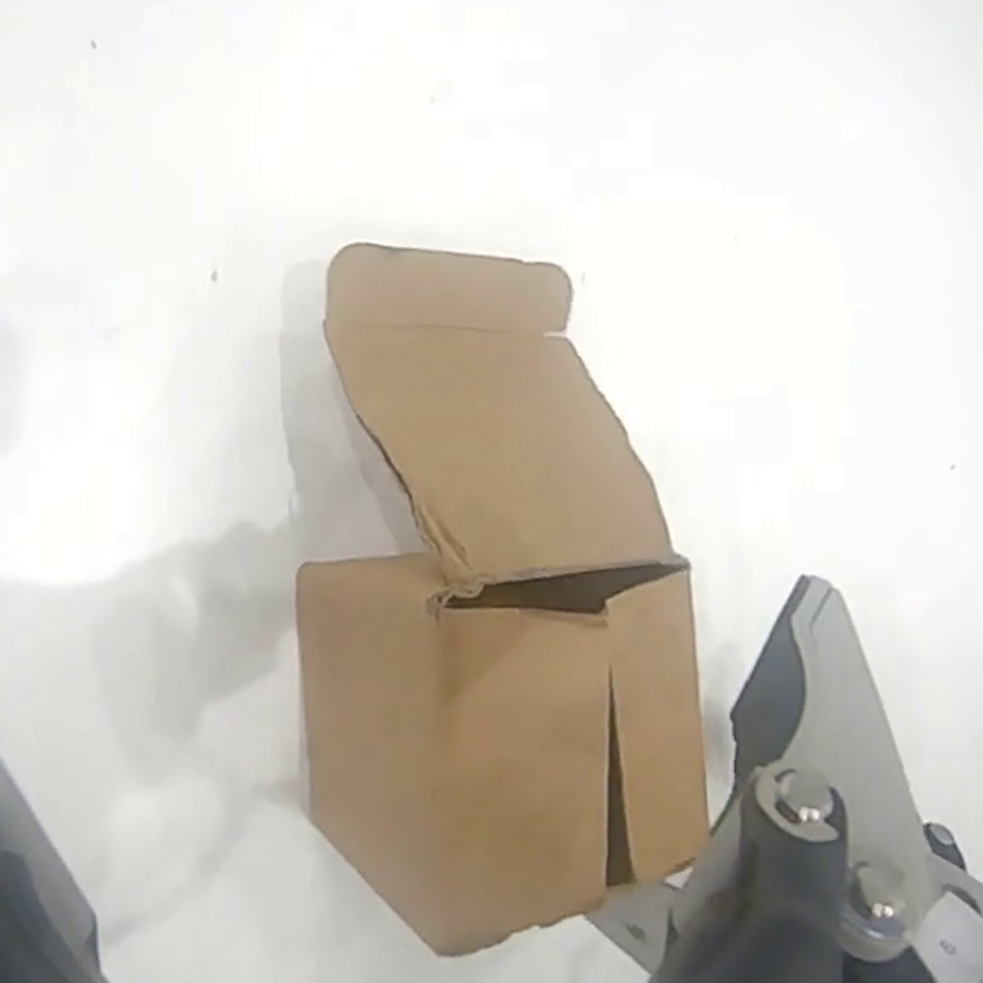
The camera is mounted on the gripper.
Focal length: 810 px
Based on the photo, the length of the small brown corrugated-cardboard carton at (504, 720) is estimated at 18 cm.
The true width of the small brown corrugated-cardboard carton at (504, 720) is 10 cm.
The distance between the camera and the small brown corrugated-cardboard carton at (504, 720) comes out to 18 cm.
